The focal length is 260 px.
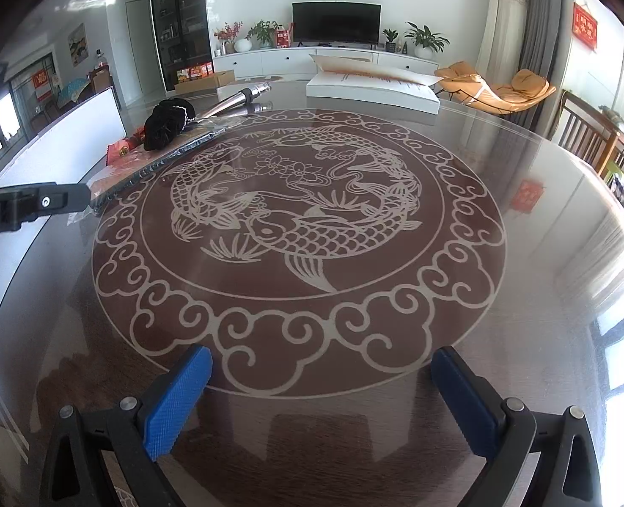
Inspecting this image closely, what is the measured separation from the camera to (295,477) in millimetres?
77

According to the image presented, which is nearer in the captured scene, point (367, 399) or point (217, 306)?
point (367, 399)

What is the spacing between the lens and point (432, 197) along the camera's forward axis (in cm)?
18.6

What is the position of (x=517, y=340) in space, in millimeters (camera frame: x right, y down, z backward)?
(117, 48, -108)

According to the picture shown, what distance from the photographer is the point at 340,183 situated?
197 millimetres

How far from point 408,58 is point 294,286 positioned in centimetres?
282.3

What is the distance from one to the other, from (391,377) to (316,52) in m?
2.906

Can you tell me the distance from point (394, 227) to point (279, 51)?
2.927 meters

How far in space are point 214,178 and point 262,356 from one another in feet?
0.527

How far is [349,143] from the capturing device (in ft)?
0.798

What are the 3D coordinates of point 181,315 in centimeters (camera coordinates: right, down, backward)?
(-7.2, 3.3, -12.7)

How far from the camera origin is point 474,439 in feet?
0.182

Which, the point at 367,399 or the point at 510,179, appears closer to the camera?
the point at 367,399

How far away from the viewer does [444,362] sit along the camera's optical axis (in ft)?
0.300

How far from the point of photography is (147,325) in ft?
0.401

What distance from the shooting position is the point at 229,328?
122 millimetres

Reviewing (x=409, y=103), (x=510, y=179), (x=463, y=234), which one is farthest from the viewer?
(x=409, y=103)

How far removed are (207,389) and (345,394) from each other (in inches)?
2.49

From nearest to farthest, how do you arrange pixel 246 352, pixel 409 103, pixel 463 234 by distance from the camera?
pixel 246 352, pixel 463 234, pixel 409 103

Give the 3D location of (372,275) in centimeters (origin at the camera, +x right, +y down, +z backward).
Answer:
(3.3, 1.2, -14.1)

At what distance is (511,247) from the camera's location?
153 mm

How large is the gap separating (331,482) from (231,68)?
331.7 cm

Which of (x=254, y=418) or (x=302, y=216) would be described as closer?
(x=254, y=418)
